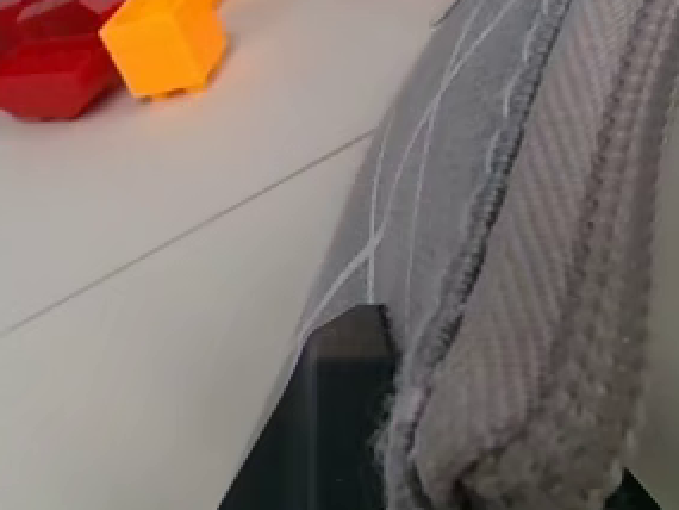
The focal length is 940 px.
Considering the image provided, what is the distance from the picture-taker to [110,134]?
34.8 centimetres

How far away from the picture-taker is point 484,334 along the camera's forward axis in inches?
2.45

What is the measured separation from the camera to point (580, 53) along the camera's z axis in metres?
0.068

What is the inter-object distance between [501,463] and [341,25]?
1.015ft

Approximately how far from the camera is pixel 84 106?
37.7 centimetres

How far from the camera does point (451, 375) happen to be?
0.062m

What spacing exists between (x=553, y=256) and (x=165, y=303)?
0.631 ft

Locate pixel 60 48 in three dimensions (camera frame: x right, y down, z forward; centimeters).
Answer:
(-11.4, -8.4, 38.3)

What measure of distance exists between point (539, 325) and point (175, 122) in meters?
0.289

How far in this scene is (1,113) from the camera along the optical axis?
40.7 cm

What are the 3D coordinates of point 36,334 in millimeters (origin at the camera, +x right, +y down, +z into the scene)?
(-82, 22, 253)

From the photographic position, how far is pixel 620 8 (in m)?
0.070

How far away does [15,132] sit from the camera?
0.384m

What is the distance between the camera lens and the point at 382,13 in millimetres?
348

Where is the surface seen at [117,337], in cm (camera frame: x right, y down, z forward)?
(-5.7, 2.1, 23.9)
